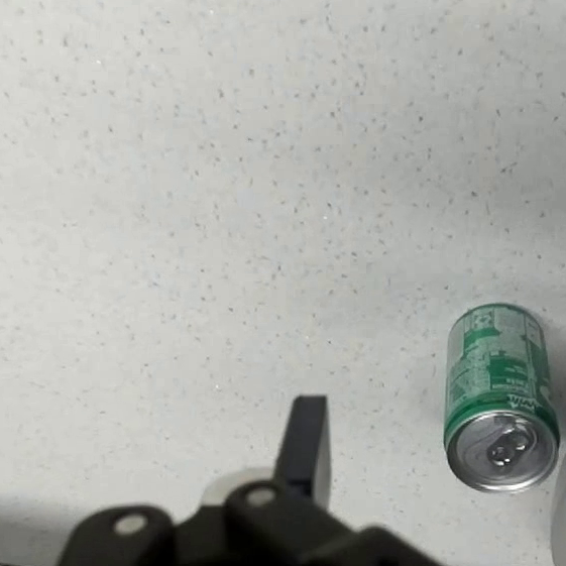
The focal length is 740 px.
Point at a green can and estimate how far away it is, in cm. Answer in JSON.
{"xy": [500, 418], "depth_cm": 34.9}
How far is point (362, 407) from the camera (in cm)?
47.3
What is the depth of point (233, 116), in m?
0.38
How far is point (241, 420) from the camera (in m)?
0.49
